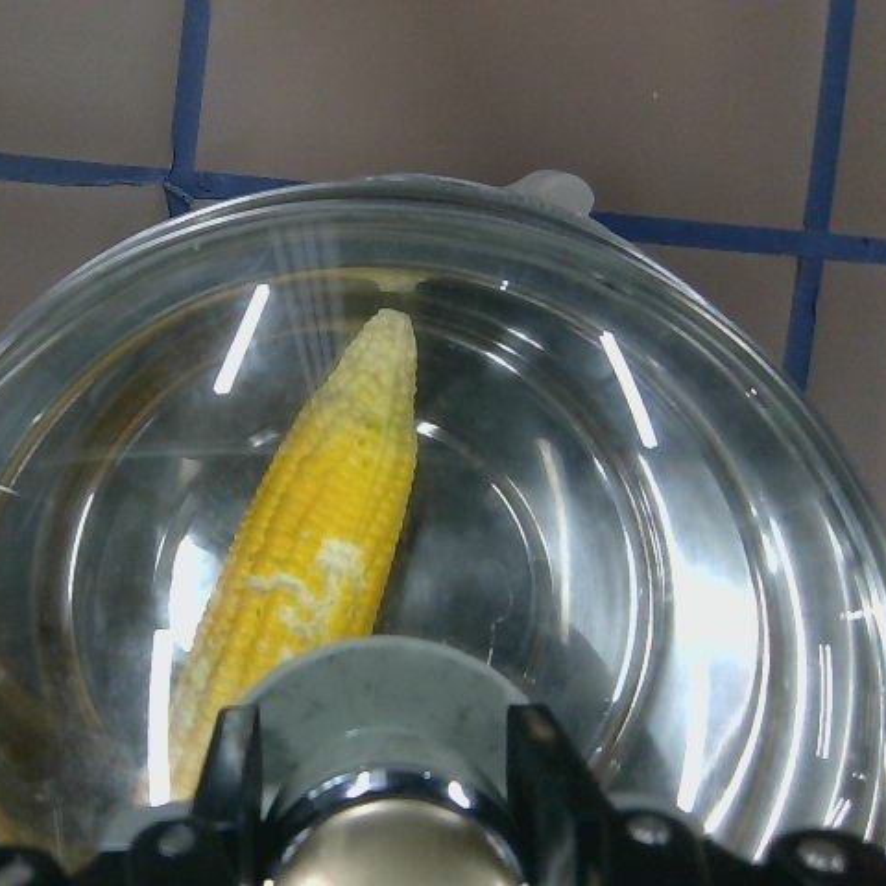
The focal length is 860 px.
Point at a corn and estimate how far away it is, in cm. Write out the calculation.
Position in the image: (325, 543)
Endpoints: (237, 534), (382, 594)
Apparent span = √((382 - 237)² + (594 - 534)²) = 157 px
Actual span ≈ 4.5 cm
Distance from the camera = focal length × actual span / apparent span = 860 × 4.5 / 157 = 24.6 cm
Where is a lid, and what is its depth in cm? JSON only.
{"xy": [648, 554], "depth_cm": 27.1}
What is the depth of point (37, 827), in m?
0.229
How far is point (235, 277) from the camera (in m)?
0.208
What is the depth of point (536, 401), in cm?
27.4
